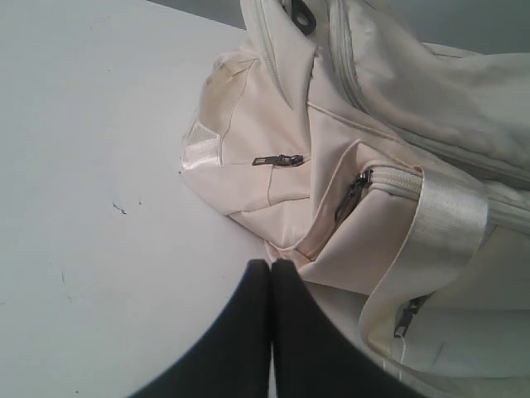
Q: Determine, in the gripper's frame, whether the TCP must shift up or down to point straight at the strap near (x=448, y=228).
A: Down
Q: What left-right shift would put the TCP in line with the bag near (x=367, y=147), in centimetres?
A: 5.5 centimetres to the right
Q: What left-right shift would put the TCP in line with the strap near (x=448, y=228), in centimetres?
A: 9.3 centimetres to the right
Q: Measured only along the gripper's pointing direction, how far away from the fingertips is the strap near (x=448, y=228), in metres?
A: 0.088 metres
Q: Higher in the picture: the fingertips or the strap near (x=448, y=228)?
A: The strap near (x=448, y=228)
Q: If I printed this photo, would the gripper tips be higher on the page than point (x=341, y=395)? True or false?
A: True
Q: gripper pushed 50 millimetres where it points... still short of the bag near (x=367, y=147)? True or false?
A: True
